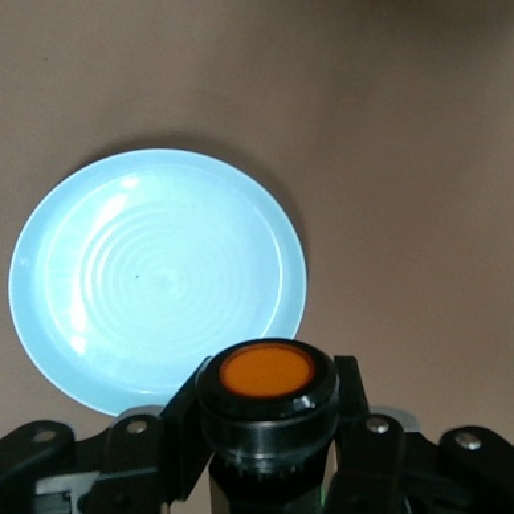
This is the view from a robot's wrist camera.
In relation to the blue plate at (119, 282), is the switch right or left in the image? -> Right
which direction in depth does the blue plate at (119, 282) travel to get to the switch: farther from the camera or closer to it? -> Closer
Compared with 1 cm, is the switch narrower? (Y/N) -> N
